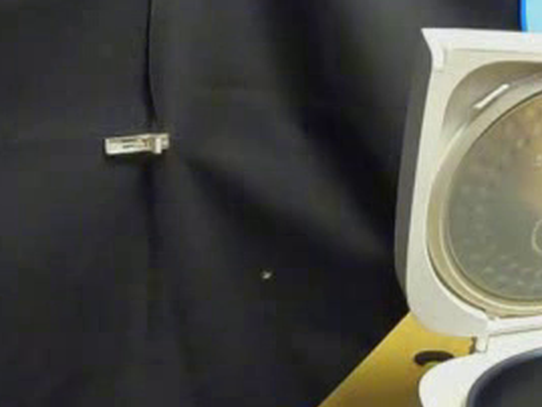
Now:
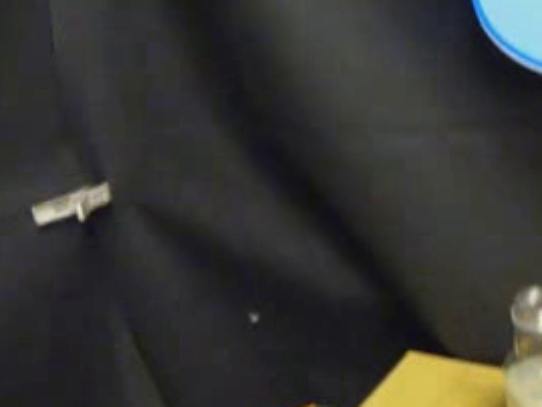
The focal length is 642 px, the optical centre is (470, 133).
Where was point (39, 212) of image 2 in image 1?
[110, 144]
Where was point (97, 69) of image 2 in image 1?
[181, 32]
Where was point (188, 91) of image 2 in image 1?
[263, 62]
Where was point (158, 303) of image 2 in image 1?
[180, 245]
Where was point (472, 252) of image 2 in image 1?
hidden
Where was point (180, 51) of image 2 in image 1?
[265, 28]
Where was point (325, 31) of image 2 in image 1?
[401, 30]
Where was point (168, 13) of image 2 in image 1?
out of view
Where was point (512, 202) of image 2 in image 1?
hidden
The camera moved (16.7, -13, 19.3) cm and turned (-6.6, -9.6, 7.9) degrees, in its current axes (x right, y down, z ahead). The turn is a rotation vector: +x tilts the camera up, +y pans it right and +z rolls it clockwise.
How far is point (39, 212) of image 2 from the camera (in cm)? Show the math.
In image 1: (110, 144)
Lens distortion: too large to triangulate
Depth ≈ 65.1 cm
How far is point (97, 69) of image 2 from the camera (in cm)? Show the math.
In image 1: (181, 32)
Lens distortion: too large to triangulate
Depth ≈ 70.8 cm
